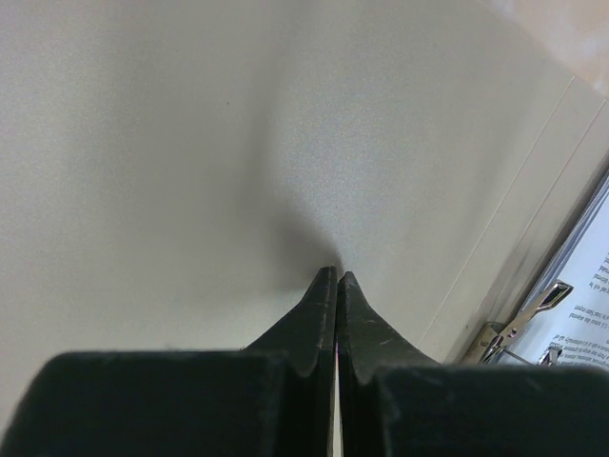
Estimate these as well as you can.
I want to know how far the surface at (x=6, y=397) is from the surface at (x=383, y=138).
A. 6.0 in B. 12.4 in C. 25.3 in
A. 6.0 in
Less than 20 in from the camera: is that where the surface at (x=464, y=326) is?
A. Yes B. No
A. Yes
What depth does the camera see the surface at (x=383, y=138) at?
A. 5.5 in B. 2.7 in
A. 5.5 in
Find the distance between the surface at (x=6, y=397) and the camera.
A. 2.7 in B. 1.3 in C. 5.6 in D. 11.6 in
C. 5.6 in
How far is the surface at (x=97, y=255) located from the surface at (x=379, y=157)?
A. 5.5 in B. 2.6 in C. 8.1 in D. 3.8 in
D. 3.8 in
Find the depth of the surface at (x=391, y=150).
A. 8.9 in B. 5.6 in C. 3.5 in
B. 5.6 in
